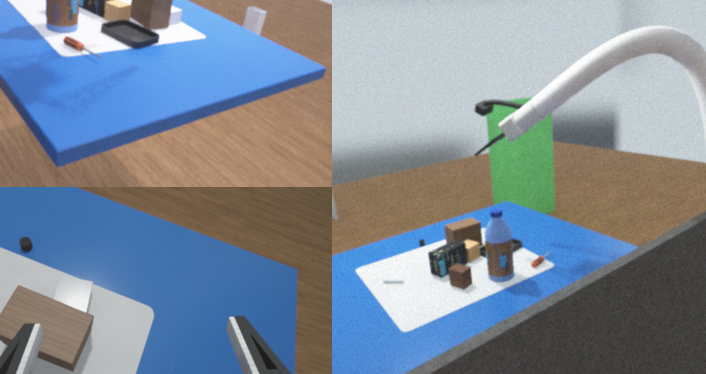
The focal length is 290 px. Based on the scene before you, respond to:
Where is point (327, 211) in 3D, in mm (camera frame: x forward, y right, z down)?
(1856, 1002, -430)

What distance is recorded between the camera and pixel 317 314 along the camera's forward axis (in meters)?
1.52

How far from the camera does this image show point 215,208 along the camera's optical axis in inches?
63.62

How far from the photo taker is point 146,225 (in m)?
0.48

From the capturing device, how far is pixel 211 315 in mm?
448

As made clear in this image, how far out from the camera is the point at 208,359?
1.375 ft

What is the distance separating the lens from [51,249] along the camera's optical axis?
415 mm

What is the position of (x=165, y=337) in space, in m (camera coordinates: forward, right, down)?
(0.414, -0.002, 0.081)

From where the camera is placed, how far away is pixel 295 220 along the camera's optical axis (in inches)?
68.73

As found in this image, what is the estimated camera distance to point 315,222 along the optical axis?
1787 millimetres

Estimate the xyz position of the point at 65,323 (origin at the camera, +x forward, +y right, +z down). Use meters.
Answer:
(0.306, -0.110, 0.047)

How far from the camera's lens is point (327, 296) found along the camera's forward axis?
1583mm
